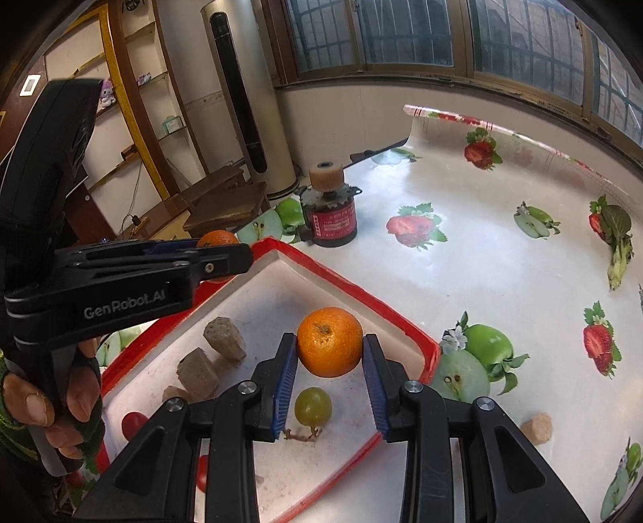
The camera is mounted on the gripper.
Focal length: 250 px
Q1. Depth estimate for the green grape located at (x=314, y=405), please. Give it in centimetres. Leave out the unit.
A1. 14.4

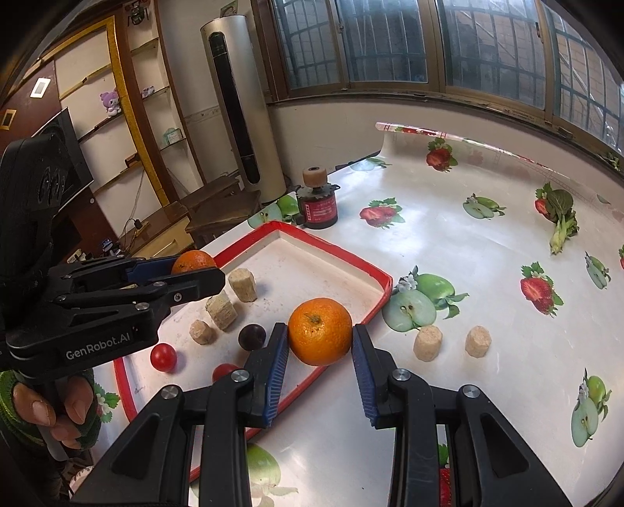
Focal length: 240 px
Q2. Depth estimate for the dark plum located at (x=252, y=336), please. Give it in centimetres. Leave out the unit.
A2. 21.8

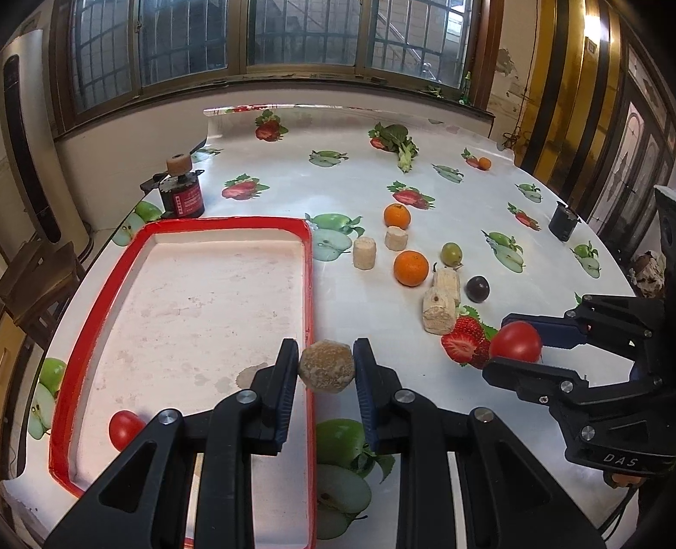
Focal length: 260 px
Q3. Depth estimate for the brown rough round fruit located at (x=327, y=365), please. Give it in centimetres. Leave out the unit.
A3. 10.7

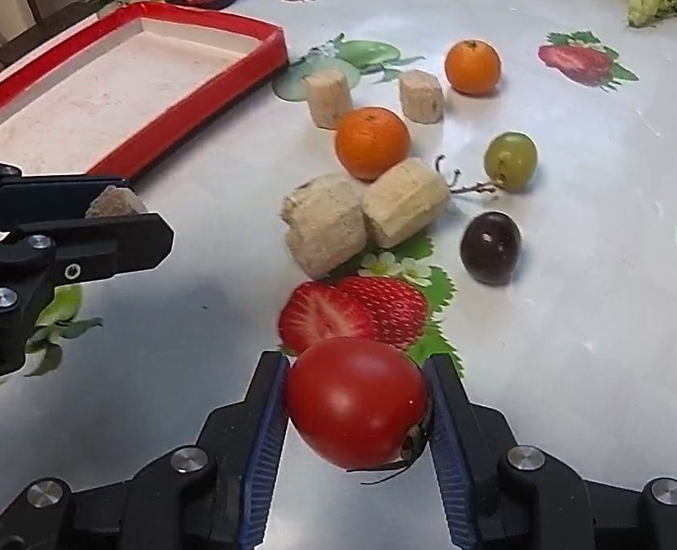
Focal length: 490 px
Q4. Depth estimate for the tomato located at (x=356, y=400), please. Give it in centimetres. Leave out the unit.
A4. 10.3

